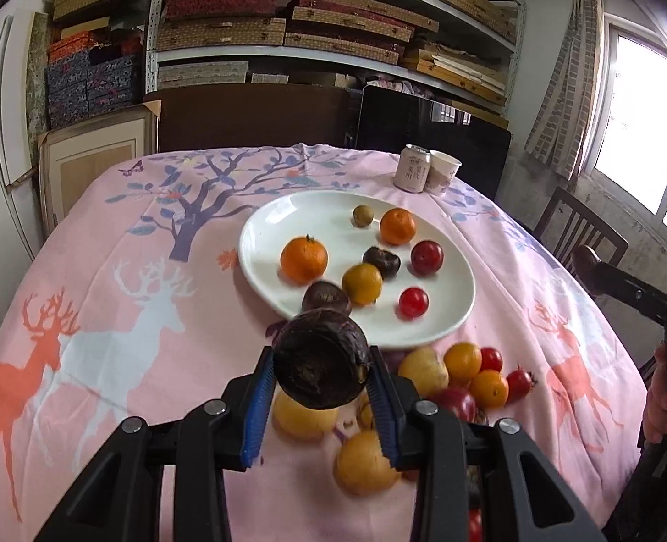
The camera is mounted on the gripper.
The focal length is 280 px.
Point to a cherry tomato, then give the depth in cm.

x=414, y=302, 25.2 cm

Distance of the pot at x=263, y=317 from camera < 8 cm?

not in frame

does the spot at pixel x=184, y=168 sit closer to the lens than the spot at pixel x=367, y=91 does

yes

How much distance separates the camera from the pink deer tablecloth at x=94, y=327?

about 18.3 cm

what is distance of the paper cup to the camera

about 52.8 cm

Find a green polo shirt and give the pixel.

not in the image

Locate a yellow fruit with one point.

x=361, y=283

